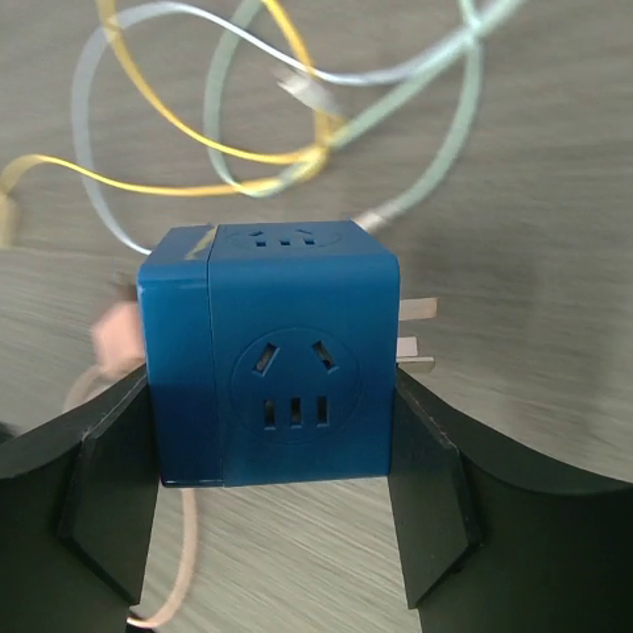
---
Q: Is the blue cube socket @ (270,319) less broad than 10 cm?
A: Yes.
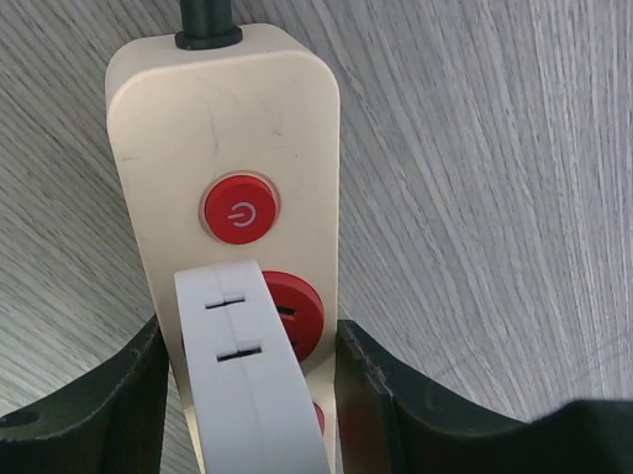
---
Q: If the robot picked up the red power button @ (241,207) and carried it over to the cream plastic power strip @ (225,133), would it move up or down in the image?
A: Up.
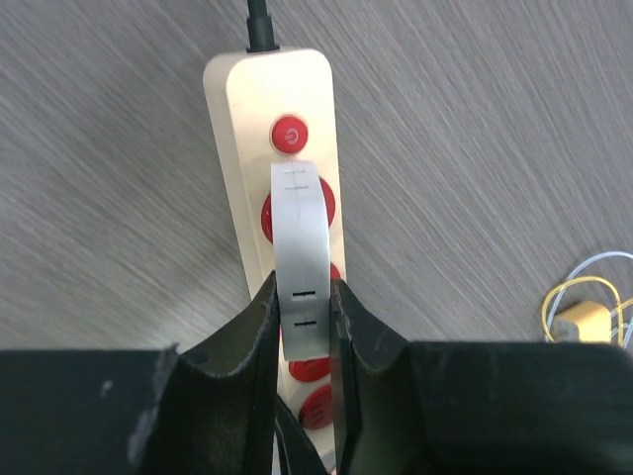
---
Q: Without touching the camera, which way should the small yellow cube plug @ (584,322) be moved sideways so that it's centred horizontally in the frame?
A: Left.
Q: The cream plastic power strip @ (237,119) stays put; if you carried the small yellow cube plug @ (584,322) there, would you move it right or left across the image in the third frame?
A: Left.
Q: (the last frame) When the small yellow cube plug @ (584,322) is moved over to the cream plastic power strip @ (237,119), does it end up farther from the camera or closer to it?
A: Closer.
